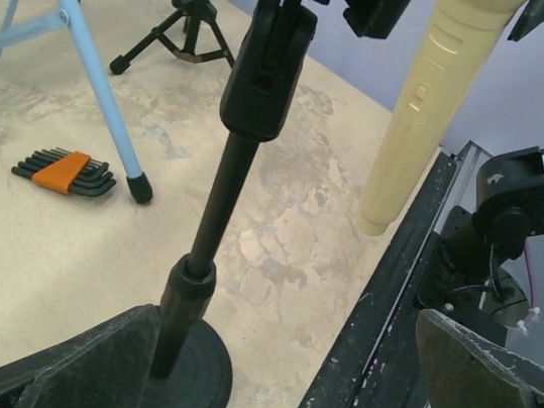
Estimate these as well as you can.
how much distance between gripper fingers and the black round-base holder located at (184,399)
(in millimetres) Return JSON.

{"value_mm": 194}

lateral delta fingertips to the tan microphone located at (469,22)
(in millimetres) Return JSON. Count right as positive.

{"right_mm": 81}

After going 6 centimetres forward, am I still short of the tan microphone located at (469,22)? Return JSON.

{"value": true}

